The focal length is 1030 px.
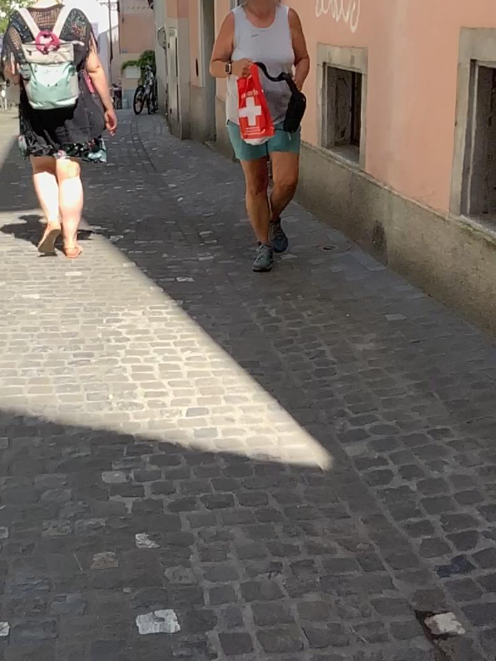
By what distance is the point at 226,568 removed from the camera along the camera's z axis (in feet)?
8.61

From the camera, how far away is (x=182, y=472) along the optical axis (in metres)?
3.17

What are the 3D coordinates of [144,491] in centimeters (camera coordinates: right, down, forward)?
(-31, 48, 303)

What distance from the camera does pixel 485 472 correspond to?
3.11 metres

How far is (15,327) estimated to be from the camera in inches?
177

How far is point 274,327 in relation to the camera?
4534 mm

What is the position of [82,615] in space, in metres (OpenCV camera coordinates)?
(-0.39, 0.67, 2.39)

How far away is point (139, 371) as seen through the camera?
403 centimetres

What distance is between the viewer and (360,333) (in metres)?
4.40

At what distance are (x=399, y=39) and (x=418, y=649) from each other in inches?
129

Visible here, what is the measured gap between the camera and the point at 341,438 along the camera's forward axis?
11.3 feet

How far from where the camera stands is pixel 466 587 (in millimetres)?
2548

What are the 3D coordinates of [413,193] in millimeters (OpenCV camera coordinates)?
(754, -626, 4773)
